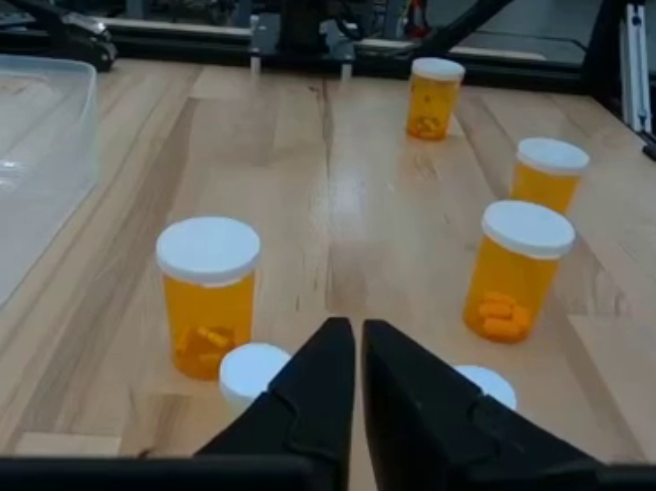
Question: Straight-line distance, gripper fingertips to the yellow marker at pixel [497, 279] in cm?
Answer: no yellow marker in this image

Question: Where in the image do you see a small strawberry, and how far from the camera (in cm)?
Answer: no small strawberry in view

